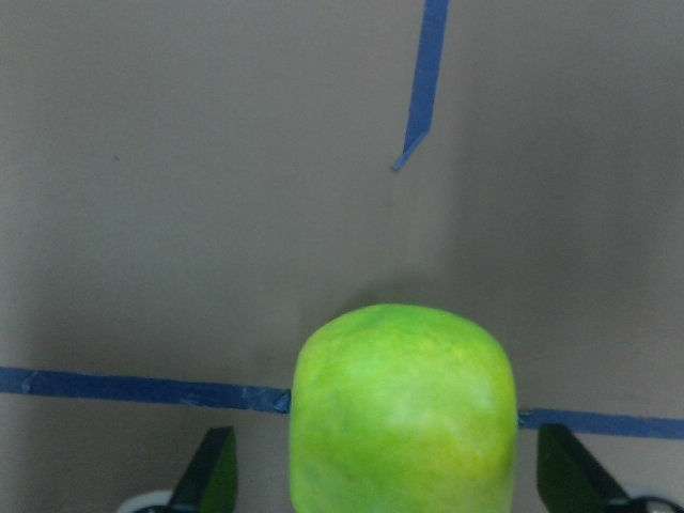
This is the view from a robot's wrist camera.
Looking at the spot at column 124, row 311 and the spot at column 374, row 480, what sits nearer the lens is the spot at column 374, row 480.
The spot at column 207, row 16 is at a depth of 19.6 cm.
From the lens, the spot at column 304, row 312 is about 21.0 cm away.
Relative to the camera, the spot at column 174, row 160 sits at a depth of 19.9 cm.
